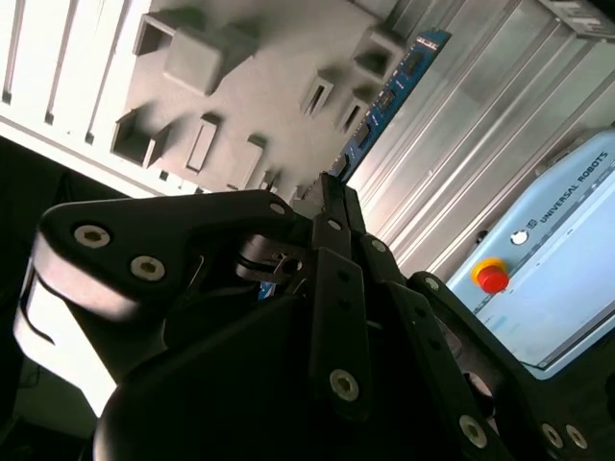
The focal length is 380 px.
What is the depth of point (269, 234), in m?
0.111
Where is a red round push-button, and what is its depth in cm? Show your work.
Pixel: (493, 279)
Endpoints: (485, 258), (493, 294)
Apparent size = √((493 - 485)² + (294 - 258)²) = 37 px
Real size ≈ 3.7 cm
Distance from the camera = focal length × real size / apparent size = 380 × 3.7 / 37 = 38.0 cm
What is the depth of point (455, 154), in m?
0.380
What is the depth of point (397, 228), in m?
0.425
